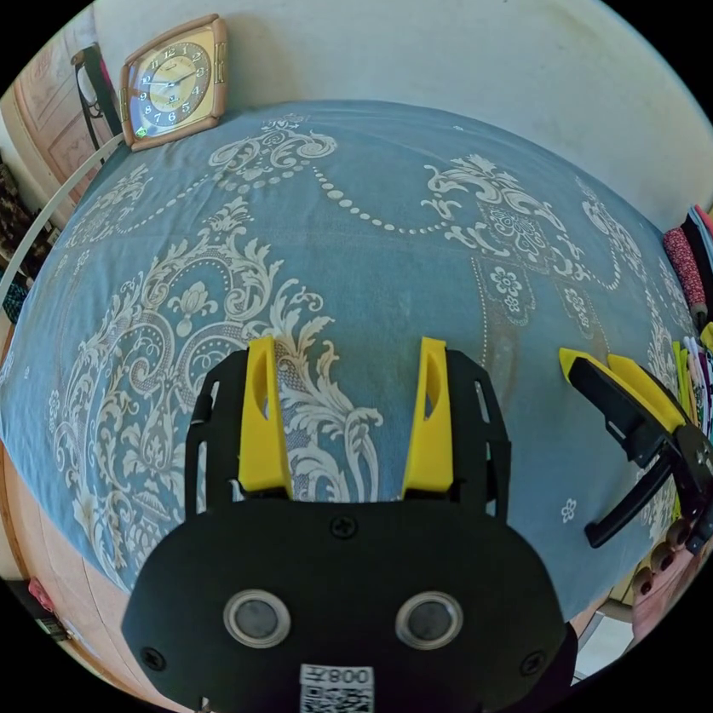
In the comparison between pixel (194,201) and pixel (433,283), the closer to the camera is pixel (433,283).
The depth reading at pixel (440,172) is 34.8 centimeters.
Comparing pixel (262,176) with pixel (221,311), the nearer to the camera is pixel (221,311).
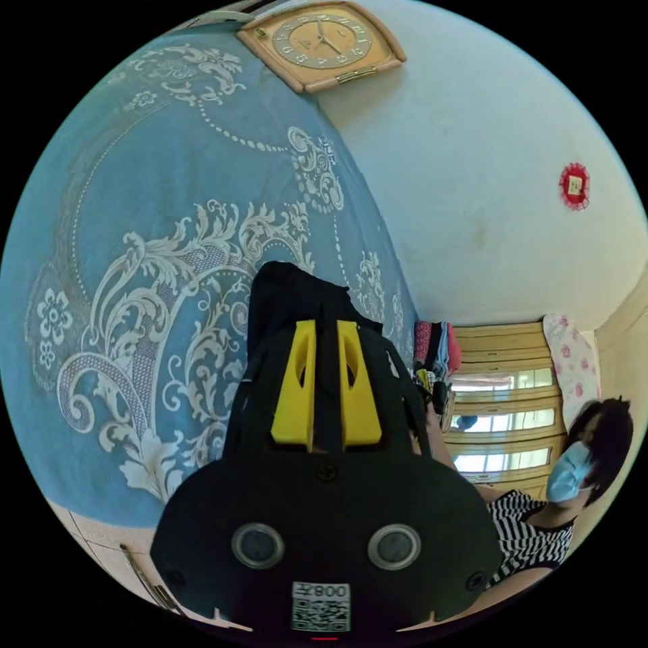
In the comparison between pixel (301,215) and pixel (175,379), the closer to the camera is pixel (175,379).
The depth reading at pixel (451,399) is 133.0 centimeters.
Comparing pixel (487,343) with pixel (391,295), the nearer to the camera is pixel (391,295).
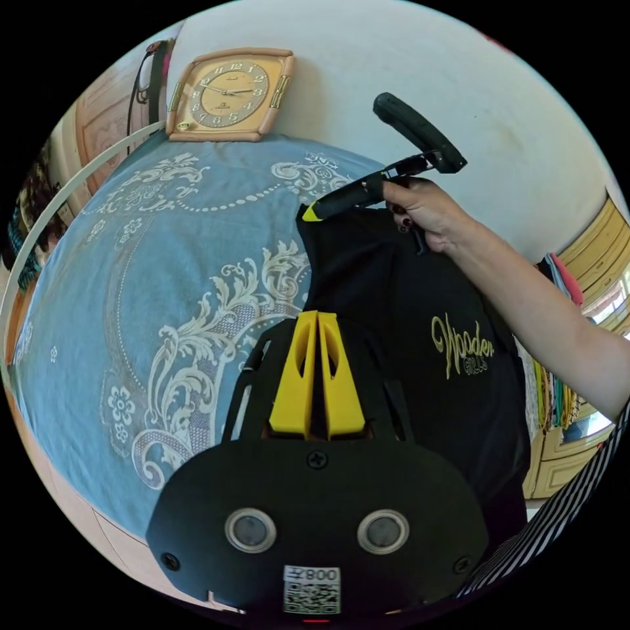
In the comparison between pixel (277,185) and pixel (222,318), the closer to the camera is pixel (222,318).
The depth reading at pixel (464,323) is 35.3 centimeters.
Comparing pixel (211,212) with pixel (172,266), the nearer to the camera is pixel (172,266).
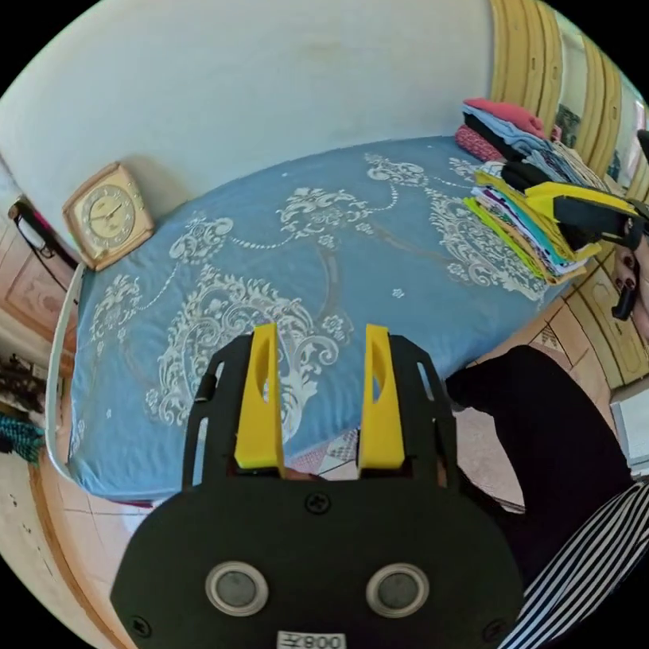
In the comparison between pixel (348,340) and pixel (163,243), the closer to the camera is pixel (348,340).
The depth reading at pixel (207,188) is 96.1 centimeters.
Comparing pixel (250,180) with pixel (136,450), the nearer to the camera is pixel (136,450).
